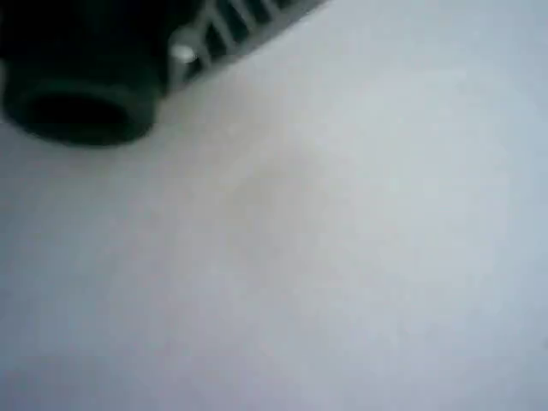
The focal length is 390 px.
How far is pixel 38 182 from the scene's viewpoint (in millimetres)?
146

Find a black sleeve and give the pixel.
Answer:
[78,86]

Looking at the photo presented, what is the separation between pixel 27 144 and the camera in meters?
0.14

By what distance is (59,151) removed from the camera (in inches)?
5.60
